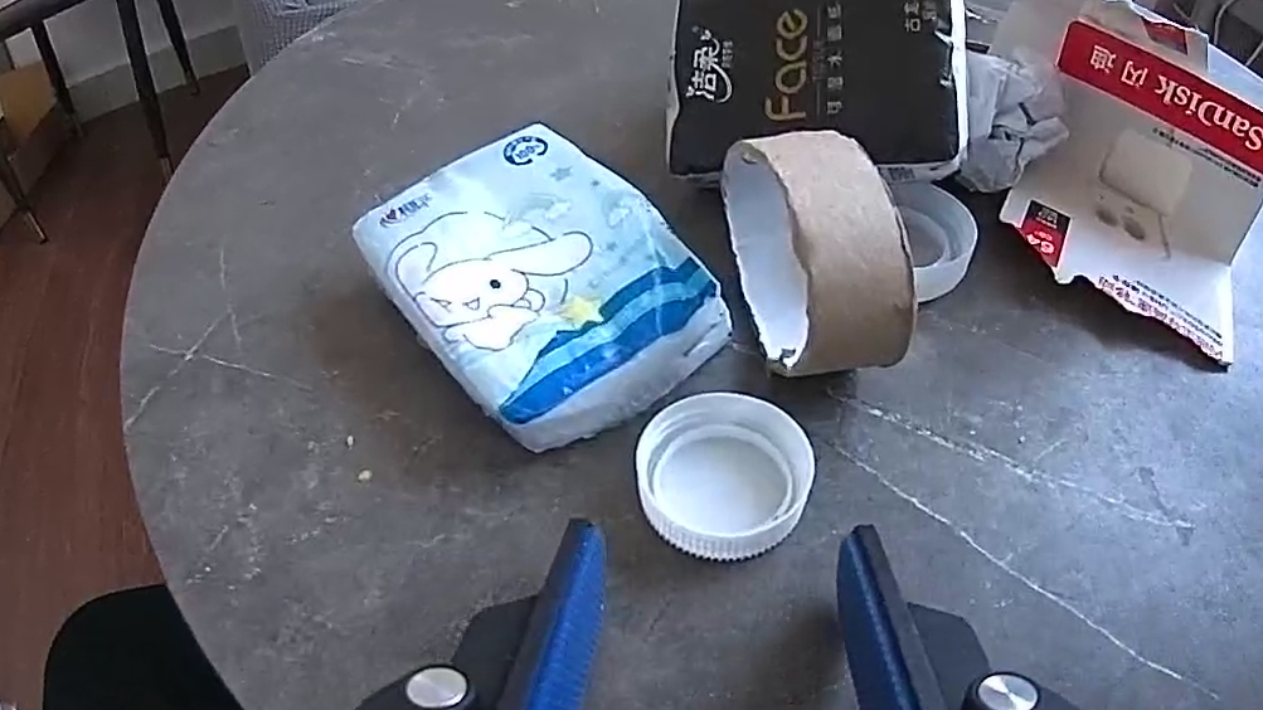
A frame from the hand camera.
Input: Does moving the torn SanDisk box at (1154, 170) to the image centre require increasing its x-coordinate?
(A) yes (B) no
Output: B
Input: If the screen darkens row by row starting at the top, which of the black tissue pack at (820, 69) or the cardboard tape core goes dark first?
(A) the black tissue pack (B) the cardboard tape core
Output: A
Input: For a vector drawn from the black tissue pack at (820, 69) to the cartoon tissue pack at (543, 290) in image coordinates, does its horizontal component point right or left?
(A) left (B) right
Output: A
